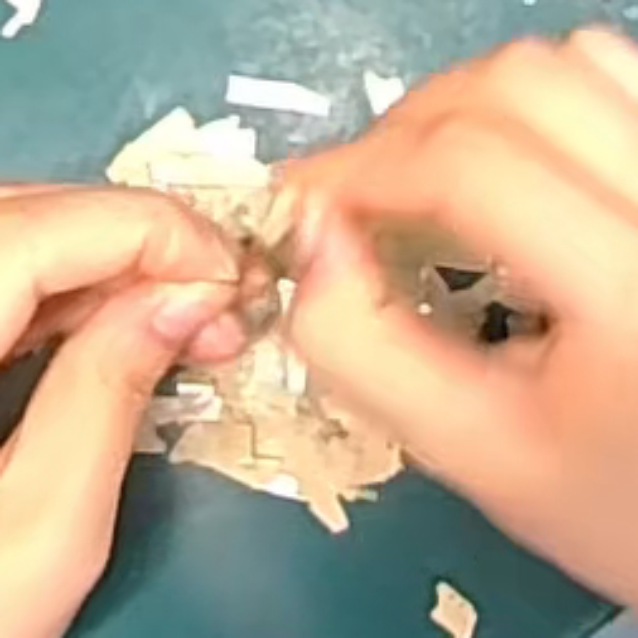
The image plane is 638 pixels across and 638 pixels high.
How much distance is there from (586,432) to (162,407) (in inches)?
4.09

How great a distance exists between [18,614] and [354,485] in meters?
0.084

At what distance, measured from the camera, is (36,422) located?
283 mm

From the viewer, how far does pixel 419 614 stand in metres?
0.340

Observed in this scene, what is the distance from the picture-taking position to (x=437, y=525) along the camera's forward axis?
33.9cm

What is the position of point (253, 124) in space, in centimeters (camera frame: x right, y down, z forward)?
(-1.4, -4.3, 33.2)

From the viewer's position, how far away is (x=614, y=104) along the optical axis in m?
0.268

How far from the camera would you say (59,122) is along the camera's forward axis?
332 millimetres

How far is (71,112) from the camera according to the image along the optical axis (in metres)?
0.332

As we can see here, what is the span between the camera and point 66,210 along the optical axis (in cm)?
25.8

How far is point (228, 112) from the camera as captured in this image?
332 millimetres

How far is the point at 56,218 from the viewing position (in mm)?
257

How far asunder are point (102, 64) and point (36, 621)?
0.391 feet

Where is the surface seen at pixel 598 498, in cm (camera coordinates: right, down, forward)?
(5.3, 3.4, 28.0)

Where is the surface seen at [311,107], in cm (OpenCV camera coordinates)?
(-0.2, -4.7, 33.1)
